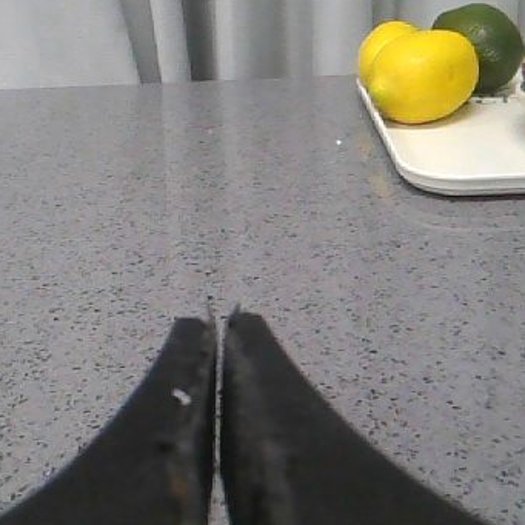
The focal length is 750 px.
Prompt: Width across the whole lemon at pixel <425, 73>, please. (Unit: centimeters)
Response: about 7 cm

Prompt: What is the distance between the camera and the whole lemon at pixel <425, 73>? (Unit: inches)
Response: about 20 in

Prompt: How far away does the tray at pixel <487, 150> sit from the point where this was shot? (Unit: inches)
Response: about 19 in

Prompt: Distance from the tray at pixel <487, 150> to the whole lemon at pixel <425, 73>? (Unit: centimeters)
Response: about 7 cm

